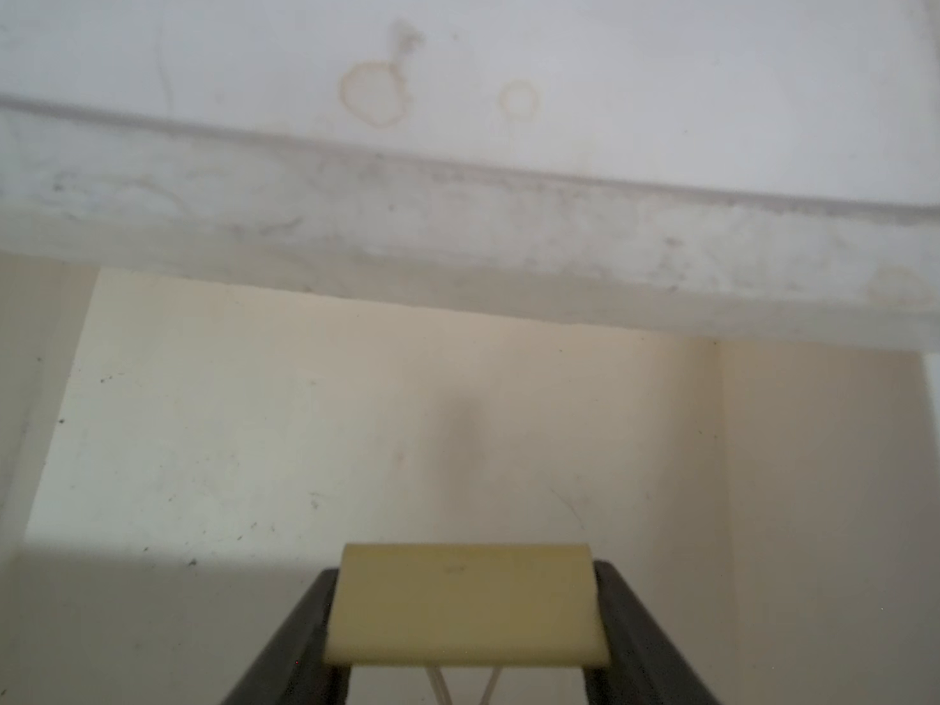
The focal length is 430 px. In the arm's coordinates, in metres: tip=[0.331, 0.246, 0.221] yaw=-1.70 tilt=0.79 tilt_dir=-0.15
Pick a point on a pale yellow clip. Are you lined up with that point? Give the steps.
Pale yellow clip: pixel (467, 606)
Where the gripper would land if lowered straight down: (463, 589)
Offset right in the image: about 0.000 m
Offset up in the image: about 0.001 m
Image right, in the arm's axes = (cos(yaw), sin(yaw)) = (cos(-1.70), sin(-1.70)) = (-0.129, -0.992)
Image up, in the arm's axes = (-sin(yaw), cos(yaw)) = (0.992, -0.129)
Move = offset right * image right + offset up * image up = 0.000 * (-0.129, -0.992) + 0.001 * (0.992, -0.129) = (0.001, 0.000) m
Target = tip + move = (0.331, 0.246) + (0.001, 0.000) = (0.332, 0.246) m
Distance to move = sqrt(0.001^2 + 0.000^2) = 0.001 m
Lined up (within 0.02 m)? 0.001 < 0.02, so yes
